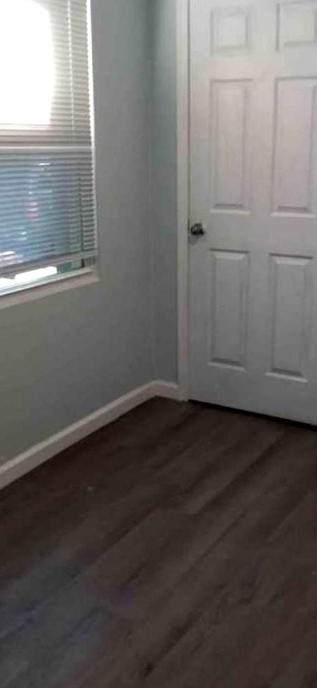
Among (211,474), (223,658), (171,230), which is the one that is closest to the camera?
(223,658)

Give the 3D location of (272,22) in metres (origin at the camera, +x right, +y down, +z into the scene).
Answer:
(0.47, -1.34, 3.00)

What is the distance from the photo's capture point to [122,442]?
10.7 feet

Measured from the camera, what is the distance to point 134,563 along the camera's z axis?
2392mm

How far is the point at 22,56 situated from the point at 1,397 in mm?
1278

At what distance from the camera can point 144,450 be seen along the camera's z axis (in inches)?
125

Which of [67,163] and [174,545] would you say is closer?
[174,545]

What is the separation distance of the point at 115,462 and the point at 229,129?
5.04ft

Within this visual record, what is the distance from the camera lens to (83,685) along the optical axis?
1.89 meters

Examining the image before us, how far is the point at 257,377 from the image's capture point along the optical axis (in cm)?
346

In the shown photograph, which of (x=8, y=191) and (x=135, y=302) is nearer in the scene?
(x=8, y=191)

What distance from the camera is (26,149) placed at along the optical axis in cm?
277

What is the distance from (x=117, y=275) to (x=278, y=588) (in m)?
1.67

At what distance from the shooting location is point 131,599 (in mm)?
2218

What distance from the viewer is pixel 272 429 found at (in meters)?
3.37

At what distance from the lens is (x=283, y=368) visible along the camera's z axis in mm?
3380

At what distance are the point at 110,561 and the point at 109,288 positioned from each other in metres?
1.36

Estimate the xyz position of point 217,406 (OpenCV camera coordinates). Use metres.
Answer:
(0.29, 0.31, 3.62)

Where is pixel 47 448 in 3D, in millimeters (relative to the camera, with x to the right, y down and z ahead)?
(-466, 437, 3097)

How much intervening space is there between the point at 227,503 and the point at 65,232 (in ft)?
4.17

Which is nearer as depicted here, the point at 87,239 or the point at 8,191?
the point at 8,191

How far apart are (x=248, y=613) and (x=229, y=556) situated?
283mm

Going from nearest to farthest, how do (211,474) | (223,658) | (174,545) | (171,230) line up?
(223,658) < (174,545) < (211,474) < (171,230)
